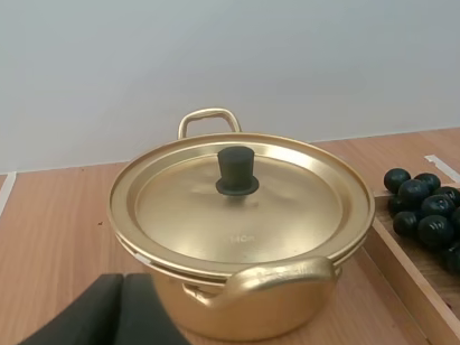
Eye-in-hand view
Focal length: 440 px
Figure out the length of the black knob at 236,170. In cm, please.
3.2
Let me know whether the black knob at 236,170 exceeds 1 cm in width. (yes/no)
Yes
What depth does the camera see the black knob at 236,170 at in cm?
27.1
